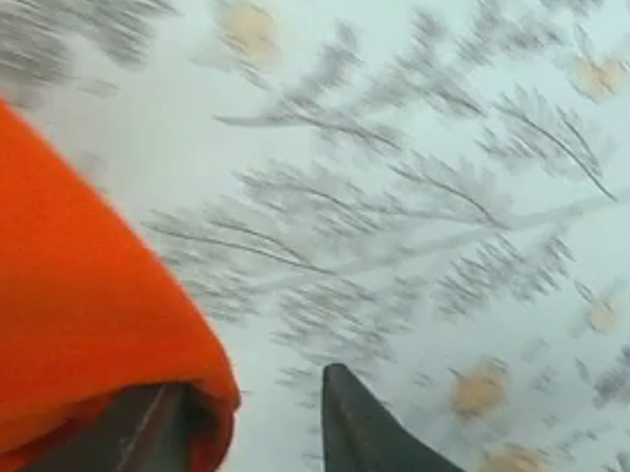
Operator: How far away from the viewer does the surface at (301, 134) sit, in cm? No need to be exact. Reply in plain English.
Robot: The surface at (301, 134) appears at a camera distance of 24 cm.
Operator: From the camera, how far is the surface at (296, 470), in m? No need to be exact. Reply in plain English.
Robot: Along the camera's viewing axis, the surface at (296, 470) is 0.26 m out.
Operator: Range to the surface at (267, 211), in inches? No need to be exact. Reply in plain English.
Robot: The distance from the camera to the surface at (267, 211) is 9 in.
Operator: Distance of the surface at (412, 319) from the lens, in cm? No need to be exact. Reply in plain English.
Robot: The camera sees the surface at (412, 319) at a depth of 26 cm.
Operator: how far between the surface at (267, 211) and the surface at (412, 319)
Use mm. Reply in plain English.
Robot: The actual distance between the surface at (267, 211) and the surface at (412, 319) is close to 58 mm.
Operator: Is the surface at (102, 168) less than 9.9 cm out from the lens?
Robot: No.
